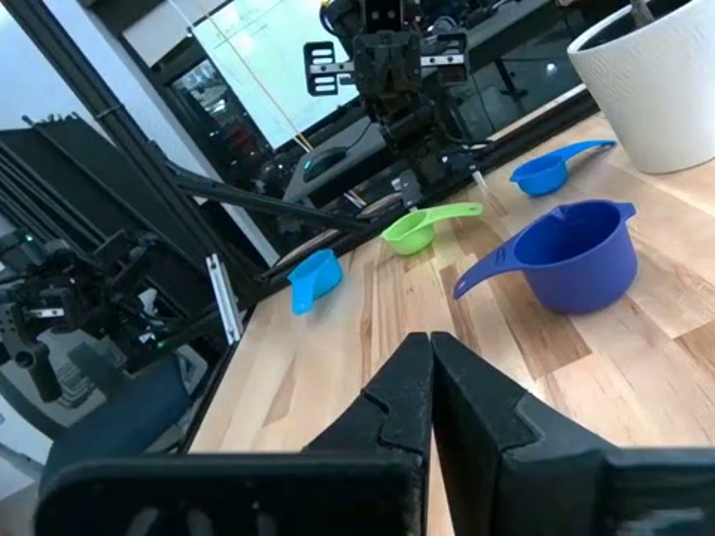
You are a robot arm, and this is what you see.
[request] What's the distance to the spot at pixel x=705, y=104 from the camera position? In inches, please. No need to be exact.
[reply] 15 inches
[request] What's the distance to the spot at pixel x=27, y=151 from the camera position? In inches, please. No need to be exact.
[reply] 106 inches
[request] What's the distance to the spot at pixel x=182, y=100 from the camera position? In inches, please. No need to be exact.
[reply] 140 inches
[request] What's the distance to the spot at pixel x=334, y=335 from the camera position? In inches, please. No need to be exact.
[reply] 22 inches
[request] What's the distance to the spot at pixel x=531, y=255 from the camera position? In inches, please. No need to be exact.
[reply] 15 inches
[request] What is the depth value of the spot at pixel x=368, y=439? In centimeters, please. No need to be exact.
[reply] 6 centimeters
